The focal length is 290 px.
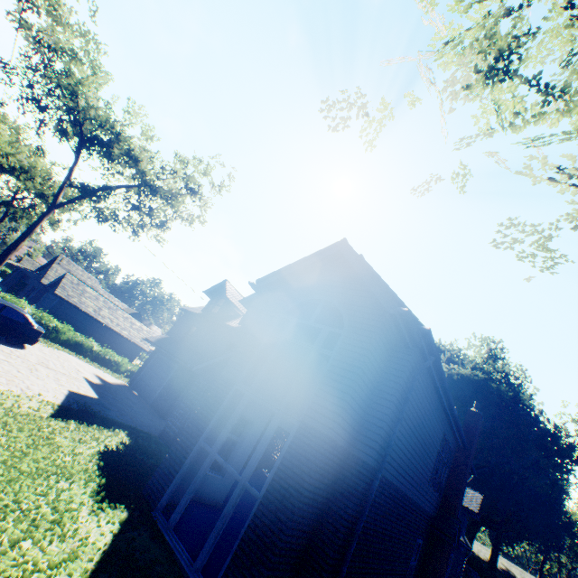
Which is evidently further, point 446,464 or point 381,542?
point 446,464

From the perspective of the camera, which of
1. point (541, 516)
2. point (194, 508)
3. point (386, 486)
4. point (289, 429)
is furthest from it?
point (541, 516)

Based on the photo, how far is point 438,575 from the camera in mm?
11289

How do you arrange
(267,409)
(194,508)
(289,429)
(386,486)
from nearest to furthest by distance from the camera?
(386,486) < (194,508) < (267,409) < (289,429)

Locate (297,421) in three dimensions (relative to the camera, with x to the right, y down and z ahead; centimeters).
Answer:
(20, 308, 673)

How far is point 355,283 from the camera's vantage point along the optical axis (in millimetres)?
8641

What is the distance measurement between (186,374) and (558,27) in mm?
20803

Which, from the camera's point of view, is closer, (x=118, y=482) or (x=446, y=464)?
(x=118, y=482)

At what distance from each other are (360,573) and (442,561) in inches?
289

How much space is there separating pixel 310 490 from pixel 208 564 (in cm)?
306

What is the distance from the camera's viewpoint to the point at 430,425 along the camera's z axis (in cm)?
988

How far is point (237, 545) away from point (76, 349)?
27684 mm

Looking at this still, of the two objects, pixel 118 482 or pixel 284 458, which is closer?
pixel 284 458

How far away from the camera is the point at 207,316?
72.6 feet

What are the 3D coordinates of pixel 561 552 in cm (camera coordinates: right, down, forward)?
(4387, 4242, 4656)

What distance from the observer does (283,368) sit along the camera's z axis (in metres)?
11.6

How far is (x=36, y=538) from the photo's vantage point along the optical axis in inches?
199

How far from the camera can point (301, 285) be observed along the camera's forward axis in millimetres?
9766

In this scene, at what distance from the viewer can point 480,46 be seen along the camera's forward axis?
3324 mm

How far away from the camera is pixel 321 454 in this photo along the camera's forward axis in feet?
19.8

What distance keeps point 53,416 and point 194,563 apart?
23.6 ft

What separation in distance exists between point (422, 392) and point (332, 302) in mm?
3839

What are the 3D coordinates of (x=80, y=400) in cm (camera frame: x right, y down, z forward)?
(-868, 465, 1205)
